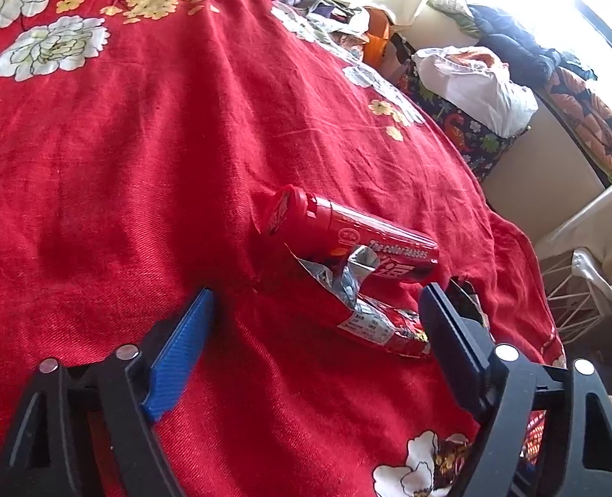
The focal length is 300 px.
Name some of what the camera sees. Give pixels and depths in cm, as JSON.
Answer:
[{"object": "crumpled red-and-silver wrapper", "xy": [373, 321], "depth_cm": 11.9}, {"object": "red tube-shaped packet", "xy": [354, 237], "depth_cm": 13.0}, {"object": "red floral bedspread", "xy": [92, 177], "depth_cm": 10.8}]

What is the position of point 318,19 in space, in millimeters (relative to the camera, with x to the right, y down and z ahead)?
(41, -816, 865)

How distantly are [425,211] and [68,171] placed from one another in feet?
0.74

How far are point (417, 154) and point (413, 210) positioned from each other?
0.208 feet

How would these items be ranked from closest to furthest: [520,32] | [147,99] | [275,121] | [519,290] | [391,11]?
[147,99] < [275,121] < [519,290] < [520,32] < [391,11]

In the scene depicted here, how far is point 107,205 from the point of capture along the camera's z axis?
0.336ft

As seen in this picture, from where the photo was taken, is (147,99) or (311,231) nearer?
(311,231)

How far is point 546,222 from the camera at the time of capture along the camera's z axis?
1.08 meters

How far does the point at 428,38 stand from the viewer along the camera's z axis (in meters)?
1.16

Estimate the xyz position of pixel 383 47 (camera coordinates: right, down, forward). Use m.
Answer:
(0.361, -0.931, 1.159)

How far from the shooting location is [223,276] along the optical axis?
0.370 feet

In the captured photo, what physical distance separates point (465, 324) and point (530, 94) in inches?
50.65

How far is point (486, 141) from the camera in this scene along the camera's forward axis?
852 mm

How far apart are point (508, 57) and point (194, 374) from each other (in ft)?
4.77

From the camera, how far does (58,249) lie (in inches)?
3.41

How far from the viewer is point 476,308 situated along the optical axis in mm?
158

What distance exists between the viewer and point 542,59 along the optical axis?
0.80 metres

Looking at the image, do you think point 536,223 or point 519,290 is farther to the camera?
point 536,223
